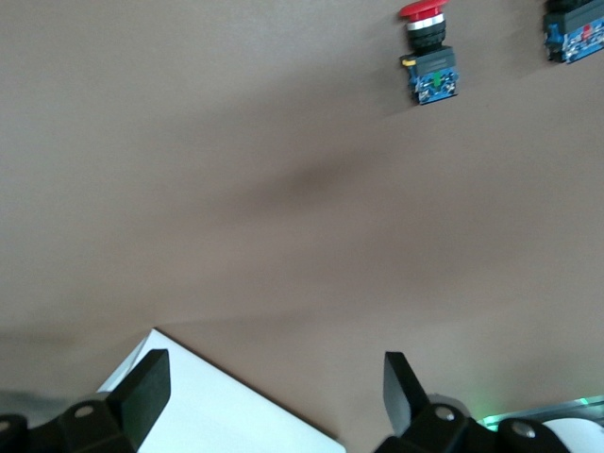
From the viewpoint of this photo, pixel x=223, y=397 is 47.1cm away.
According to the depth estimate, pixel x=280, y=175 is 37.6cm from the camera.
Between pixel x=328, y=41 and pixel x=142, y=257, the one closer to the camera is pixel x=328, y=41.
